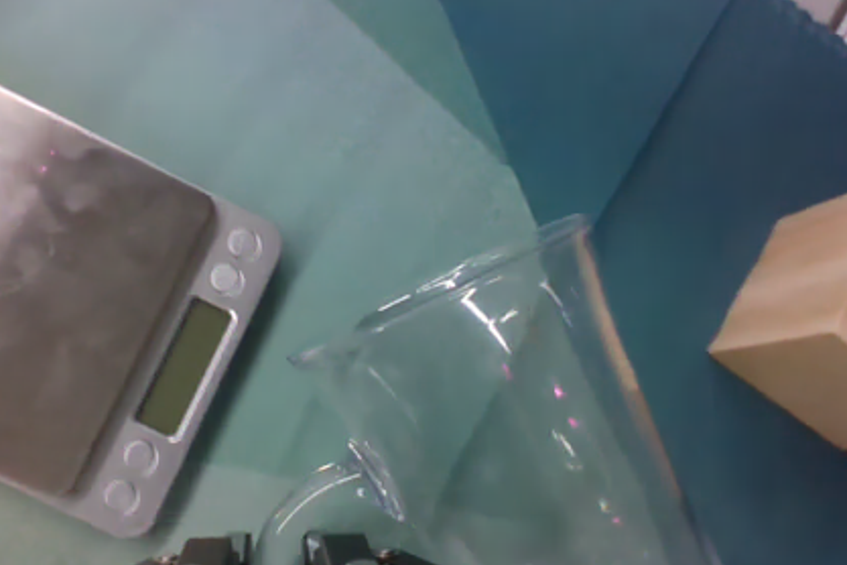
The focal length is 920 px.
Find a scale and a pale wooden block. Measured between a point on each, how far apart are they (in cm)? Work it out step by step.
Scale: pixel (13, 299), depth ≈ 26.8 cm
Pale wooden block: pixel (825, 340), depth ≈ 26.5 cm
Offset in the image plane ≈ 23.5 cm
Depth offset = 26.8 - 26.5 = 0.3 cm
Distance = sqrt(offset in the image plane^2 + depth offset^2) = sqrt(23.5^2 + 0.3^2) = 23.5 cm
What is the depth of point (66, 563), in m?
0.273
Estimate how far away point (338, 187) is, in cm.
30.7
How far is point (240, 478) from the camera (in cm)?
28.5
